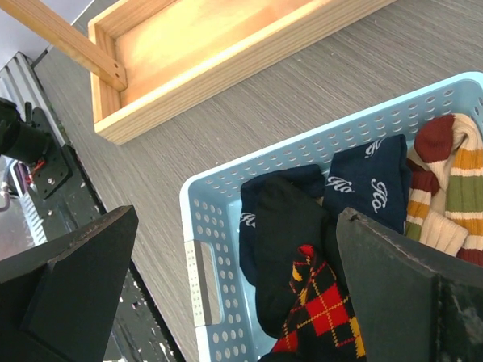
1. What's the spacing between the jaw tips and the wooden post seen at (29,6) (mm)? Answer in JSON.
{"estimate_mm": 442}
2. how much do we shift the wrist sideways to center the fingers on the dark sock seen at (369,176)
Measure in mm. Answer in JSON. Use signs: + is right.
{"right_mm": 124}
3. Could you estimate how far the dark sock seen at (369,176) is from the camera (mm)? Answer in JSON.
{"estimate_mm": 327}
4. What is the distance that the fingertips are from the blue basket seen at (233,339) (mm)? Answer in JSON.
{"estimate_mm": 236}
